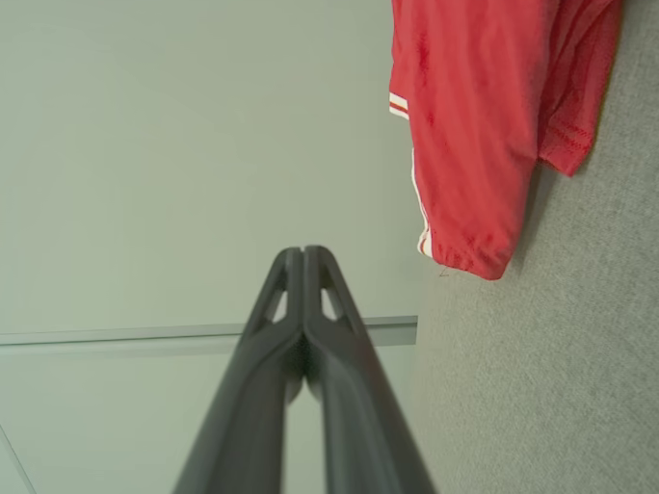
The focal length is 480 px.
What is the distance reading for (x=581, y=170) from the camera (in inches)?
7.46

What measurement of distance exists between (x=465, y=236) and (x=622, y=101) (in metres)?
0.093

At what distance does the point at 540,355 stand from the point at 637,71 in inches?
5.10

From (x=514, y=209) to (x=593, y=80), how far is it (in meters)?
0.064

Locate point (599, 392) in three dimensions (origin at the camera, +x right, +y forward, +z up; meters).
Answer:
(0.105, 0.197, -0.057)

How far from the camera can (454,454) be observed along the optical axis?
1.178 feet

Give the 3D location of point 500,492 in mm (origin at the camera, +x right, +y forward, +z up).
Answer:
(98, 291, -142)

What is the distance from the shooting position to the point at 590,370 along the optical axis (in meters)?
0.200

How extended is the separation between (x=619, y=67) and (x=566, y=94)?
0.068ft

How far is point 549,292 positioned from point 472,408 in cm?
12.7

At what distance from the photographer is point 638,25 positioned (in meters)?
0.154

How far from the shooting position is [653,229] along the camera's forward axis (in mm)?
162

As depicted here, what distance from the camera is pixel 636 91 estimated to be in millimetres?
159

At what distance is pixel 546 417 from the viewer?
234 mm

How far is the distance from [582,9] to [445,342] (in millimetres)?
245

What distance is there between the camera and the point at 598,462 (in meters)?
0.204

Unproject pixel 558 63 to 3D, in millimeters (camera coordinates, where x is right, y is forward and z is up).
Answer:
(83, 177, 67)

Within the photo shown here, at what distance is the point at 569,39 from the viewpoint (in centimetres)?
16.8
